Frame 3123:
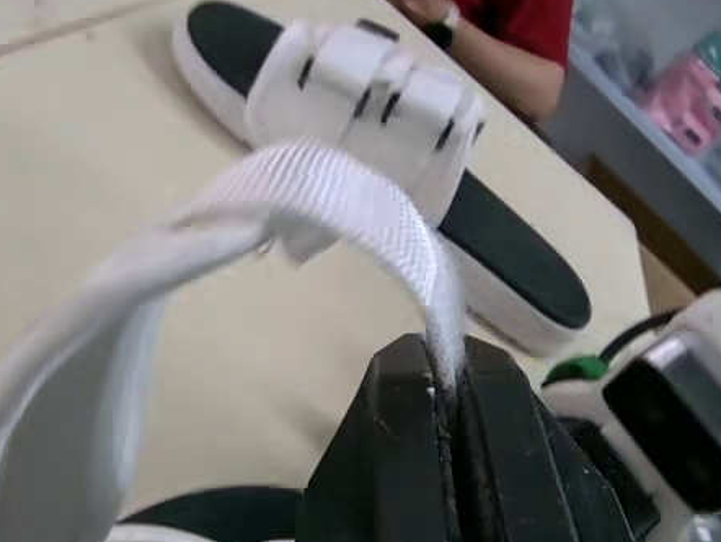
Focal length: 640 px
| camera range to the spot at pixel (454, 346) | 0.081 m. |
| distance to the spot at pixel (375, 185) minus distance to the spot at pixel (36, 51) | -0.186 m. |
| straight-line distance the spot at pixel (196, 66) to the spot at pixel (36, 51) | 0.067 m. |
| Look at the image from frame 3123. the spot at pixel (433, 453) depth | 0.065 m. |
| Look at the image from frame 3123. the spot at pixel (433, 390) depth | 0.075 m. |
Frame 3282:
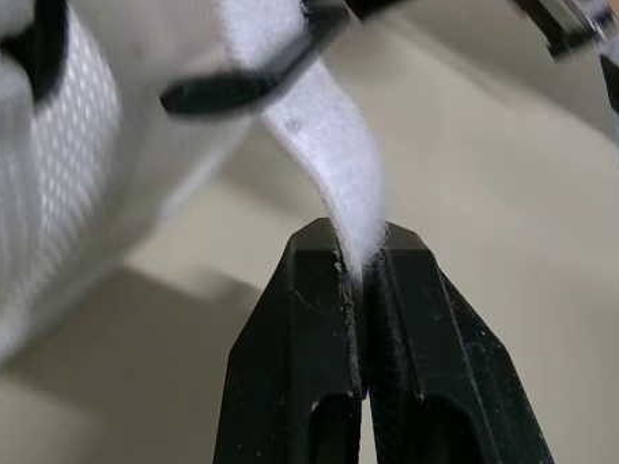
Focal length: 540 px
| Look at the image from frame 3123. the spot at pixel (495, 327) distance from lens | 0.336 m. |
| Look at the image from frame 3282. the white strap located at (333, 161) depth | 0.074 m. |
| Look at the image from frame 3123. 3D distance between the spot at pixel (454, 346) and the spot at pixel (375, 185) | 0.023 m. |
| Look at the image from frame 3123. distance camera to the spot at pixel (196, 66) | 0.301 m. |
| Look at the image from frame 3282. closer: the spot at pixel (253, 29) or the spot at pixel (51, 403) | The spot at pixel (253, 29). |
